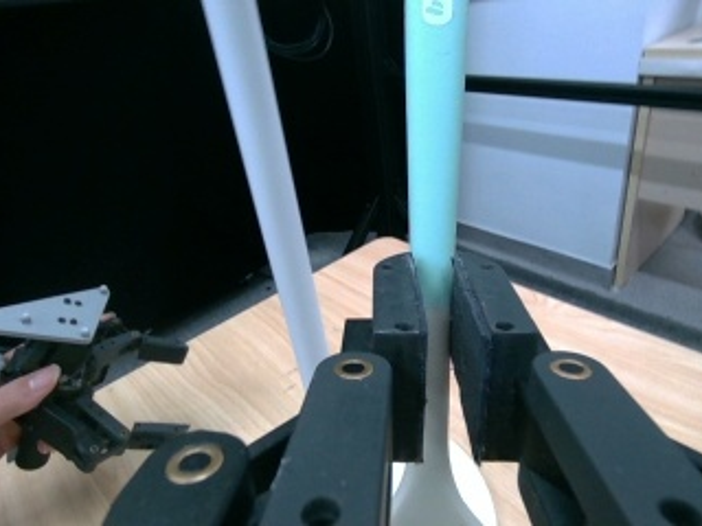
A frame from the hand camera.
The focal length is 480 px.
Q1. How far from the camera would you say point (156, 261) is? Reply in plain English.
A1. About 1.59 m.

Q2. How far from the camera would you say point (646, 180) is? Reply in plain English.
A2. About 1.31 m.

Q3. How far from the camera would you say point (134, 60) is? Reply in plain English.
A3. About 1.36 m.

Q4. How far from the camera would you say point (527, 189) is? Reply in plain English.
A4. About 1.58 m.

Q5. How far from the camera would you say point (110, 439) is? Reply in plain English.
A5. About 0.36 m.

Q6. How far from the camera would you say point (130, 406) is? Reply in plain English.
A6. About 0.52 m.

